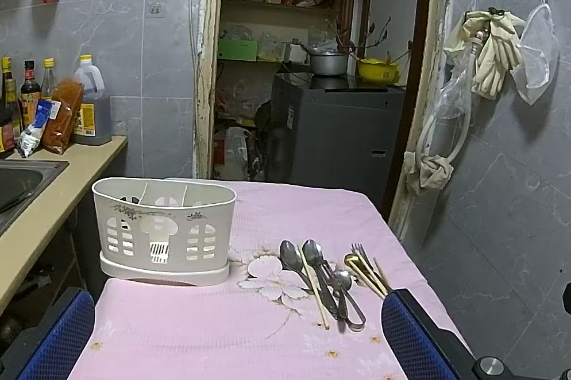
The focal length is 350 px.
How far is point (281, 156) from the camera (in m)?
1.675
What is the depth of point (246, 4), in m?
2.057
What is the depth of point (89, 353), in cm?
34.6
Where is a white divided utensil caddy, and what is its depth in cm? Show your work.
Position in the image: (162, 230)
Edge pixels: (98, 225), (229, 236)
Size in the image = sqrt((229 - 98)**2 + (236 - 225)**2) = 131 px
Actual size ~ 17.7 cm
Depth = focal length * actual size / size in the image = 350 * 17.7 / 131 = 47.3 cm
